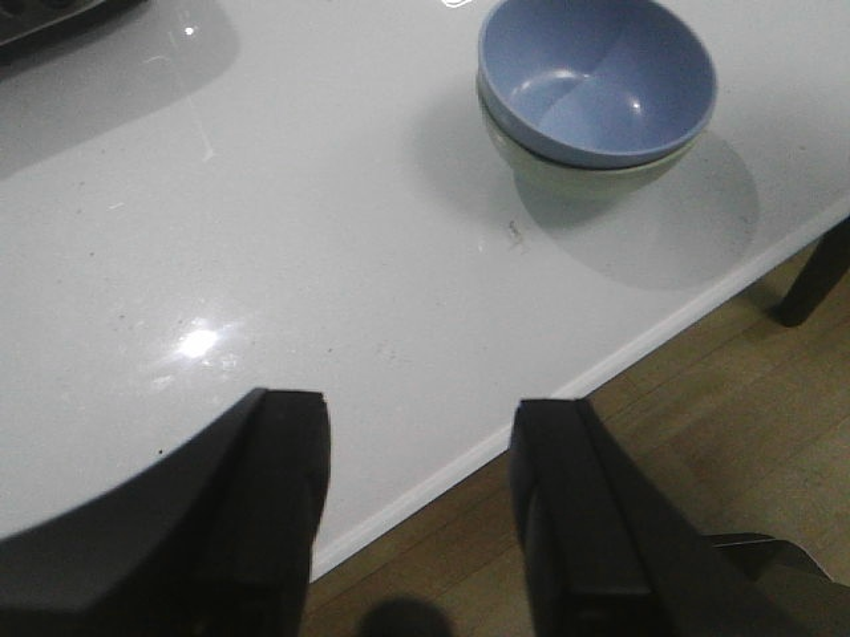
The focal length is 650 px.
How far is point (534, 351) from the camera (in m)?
0.356
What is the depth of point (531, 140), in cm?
34.0
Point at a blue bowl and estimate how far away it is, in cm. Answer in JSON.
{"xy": [594, 82], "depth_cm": 41.9}
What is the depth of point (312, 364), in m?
0.358
